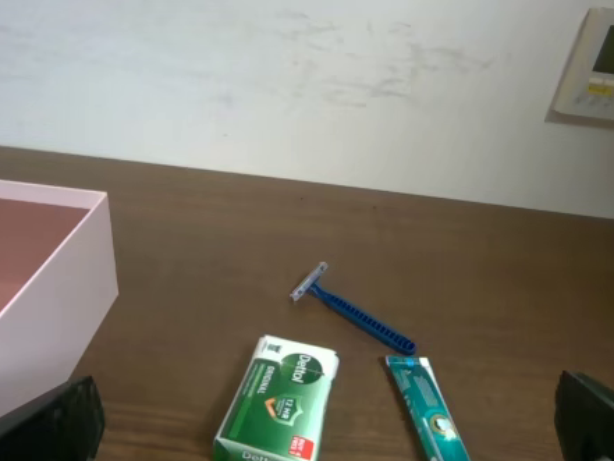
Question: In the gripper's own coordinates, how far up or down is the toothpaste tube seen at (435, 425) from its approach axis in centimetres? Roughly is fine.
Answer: 16 down

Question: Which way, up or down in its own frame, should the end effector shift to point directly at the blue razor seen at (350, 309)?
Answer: down

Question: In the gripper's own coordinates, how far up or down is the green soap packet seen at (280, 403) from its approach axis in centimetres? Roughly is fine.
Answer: 13 down

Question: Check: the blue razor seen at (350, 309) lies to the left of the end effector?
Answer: No.

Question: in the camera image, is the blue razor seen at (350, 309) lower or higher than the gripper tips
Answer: Higher.

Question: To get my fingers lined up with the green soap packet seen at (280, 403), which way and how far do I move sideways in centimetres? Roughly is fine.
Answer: 2 left

